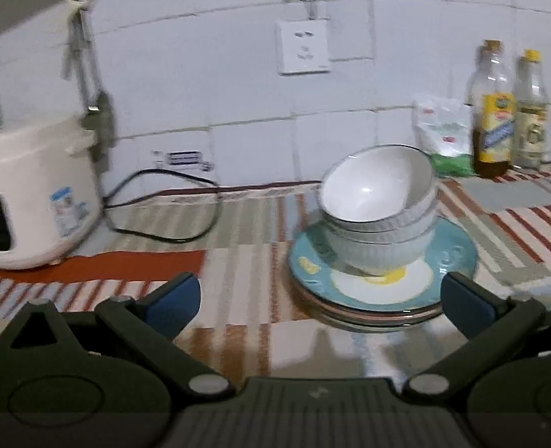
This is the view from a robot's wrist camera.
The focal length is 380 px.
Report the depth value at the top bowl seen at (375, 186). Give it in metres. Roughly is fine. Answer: Depth: 0.39 metres.
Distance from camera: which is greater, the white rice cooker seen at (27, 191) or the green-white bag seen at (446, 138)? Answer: The green-white bag, it's more distant.
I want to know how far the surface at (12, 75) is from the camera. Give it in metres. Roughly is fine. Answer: The surface at (12, 75) sits about 0.60 metres away.
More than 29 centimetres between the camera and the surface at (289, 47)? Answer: Yep
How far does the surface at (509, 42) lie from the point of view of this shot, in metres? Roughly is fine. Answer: About 0.57 metres.
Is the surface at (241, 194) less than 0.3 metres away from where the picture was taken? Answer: Nope
